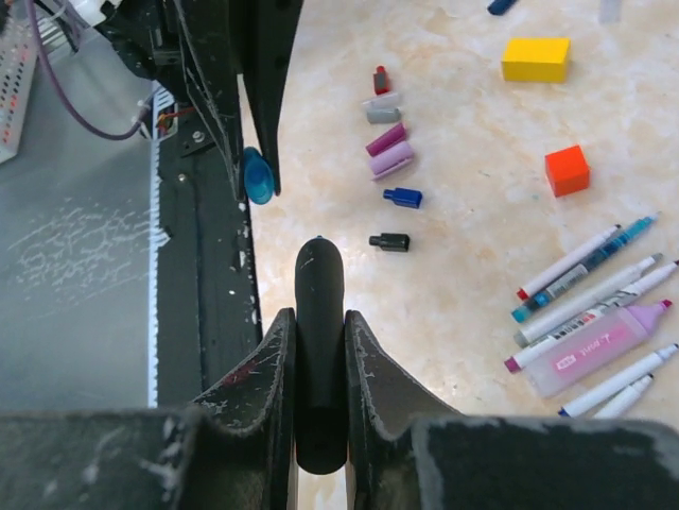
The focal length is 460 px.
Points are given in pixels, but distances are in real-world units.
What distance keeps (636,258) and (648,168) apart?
72mm

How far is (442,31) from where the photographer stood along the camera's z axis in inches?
18.28

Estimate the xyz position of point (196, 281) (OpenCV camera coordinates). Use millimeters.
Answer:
(-147, 27, 471)

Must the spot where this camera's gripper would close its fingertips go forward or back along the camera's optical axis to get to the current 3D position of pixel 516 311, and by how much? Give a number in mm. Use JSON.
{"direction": "forward", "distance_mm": 183}

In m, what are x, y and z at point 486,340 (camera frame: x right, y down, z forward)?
(0.109, 0.063, 0.340)

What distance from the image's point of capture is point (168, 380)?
0.440m

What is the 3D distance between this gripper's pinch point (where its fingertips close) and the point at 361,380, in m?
0.060

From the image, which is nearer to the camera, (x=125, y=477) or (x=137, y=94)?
(x=125, y=477)

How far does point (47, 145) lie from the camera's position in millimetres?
698

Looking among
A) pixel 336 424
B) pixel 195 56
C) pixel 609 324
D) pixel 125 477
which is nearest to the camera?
pixel 125 477

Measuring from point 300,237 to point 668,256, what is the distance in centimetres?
29.5

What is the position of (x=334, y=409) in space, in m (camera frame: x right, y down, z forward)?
(-0.001, 0.037, 0.109)

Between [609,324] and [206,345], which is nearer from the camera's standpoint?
[609,324]

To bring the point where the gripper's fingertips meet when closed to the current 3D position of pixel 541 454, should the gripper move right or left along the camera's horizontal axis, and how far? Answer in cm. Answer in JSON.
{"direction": "right", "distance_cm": 1.9}

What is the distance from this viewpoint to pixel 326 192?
0.452 m

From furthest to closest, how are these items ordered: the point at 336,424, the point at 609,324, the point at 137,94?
the point at 137,94
the point at 609,324
the point at 336,424

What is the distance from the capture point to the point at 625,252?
1.058ft

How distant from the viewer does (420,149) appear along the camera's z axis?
16.69 inches

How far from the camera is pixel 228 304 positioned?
1.469 ft

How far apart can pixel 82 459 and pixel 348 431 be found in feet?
0.271

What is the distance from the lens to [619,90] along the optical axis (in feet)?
1.203

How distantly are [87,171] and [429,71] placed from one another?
47.2cm

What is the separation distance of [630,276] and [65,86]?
83.3 cm

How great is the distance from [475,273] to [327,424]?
276 millimetres

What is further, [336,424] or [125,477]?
[336,424]

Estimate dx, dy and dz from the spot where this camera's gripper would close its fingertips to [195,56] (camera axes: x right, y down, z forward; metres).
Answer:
(-0.063, -0.114, 0.065)

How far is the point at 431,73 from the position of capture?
45.1 centimetres
